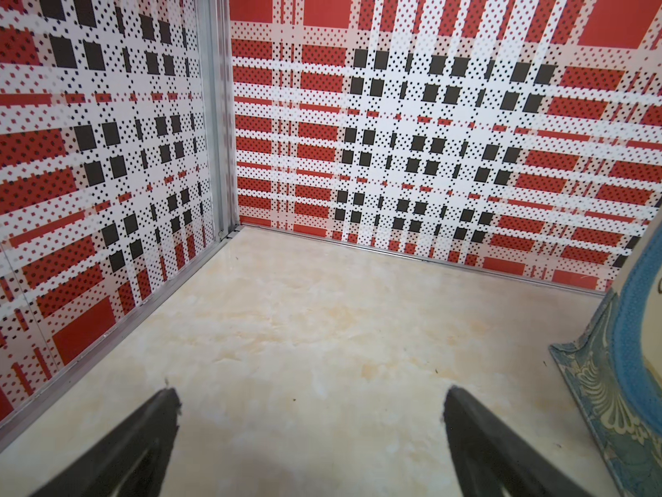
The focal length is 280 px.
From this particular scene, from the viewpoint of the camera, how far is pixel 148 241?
1.208 feet

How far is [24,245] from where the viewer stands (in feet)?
0.749

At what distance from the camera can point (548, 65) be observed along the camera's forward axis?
15.65 inches

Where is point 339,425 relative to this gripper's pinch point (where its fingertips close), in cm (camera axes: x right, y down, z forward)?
(1.4, 8.8, 14.0)

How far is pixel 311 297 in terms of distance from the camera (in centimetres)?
37.6

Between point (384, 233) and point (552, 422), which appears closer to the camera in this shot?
point (552, 422)

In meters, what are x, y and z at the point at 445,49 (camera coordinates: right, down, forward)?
(0.159, -0.263, 0.406)

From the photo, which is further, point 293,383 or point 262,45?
point 262,45

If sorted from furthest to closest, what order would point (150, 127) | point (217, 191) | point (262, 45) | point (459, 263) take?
point (459, 263) → point (217, 191) → point (262, 45) → point (150, 127)

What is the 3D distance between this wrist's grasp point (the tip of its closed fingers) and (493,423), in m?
0.082

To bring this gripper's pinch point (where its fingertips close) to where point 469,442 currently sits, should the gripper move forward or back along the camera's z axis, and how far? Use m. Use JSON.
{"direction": "back", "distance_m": 0.017}

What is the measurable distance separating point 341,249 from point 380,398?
10.74 inches

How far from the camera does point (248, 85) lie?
457 mm

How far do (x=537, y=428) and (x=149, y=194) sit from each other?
48.3cm

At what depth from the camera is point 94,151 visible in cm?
27.5

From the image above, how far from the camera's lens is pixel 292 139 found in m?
0.491

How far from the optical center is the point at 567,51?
1.273 ft

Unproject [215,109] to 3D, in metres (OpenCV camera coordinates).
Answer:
(-0.190, -0.213, 0.439)

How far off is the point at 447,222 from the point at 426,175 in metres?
0.090

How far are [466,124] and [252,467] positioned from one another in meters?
0.487

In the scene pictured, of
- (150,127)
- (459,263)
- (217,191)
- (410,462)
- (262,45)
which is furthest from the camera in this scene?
(459,263)

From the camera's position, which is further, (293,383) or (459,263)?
(459,263)

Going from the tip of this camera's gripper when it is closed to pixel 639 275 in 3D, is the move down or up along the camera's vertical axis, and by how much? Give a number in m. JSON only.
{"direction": "up", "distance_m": 0.029}

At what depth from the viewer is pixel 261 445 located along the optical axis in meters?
0.212

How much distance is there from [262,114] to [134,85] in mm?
208

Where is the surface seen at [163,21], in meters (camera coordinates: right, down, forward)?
(-0.208, -0.263, 0.326)

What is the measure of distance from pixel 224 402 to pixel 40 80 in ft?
1.000
